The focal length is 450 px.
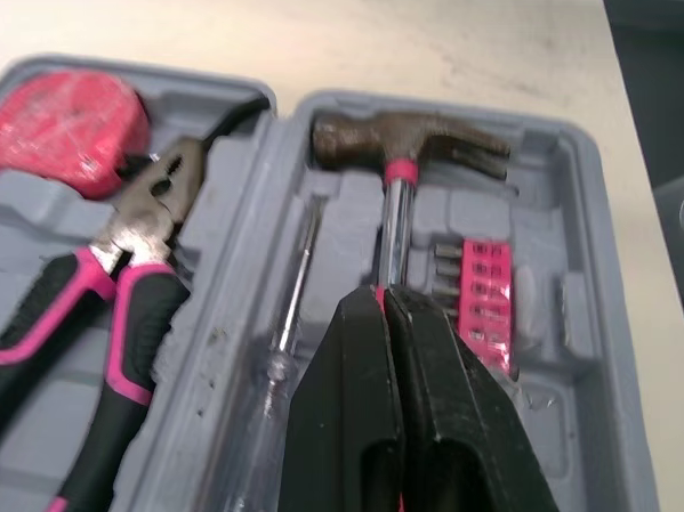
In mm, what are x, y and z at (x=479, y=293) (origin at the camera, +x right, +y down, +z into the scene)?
(44, 12, 147)

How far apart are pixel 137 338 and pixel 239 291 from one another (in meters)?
0.033

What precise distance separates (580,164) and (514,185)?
25 mm

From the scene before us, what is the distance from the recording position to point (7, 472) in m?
0.124

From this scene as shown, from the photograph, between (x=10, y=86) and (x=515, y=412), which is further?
(x=10, y=86)

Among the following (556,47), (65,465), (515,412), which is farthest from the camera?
(556,47)

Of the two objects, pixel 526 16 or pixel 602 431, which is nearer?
pixel 602 431

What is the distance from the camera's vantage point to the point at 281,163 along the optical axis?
0.170 metres

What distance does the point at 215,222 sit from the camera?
0.159 m

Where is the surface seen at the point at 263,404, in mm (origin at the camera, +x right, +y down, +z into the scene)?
(-23, 44, 132)

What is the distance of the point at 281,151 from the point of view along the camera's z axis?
0.173 m

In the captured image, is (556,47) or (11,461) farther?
(556,47)

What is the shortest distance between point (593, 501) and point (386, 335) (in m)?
0.096

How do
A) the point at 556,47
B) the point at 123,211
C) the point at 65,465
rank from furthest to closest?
the point at 556,47
the point at 123,211
the point at 65,465

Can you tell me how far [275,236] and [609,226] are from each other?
11.5 centimetres

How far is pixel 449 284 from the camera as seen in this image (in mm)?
154

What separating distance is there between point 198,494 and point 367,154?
127 millimetres

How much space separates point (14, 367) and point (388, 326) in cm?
11.6

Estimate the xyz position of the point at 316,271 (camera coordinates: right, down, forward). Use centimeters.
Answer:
(-0.8, 0.5, 15.0)

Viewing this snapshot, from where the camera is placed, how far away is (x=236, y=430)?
4.96 inches

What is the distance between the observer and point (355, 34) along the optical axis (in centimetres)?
24.8

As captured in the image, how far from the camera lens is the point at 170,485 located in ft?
0.375

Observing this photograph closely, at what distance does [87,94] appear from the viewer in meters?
0.188
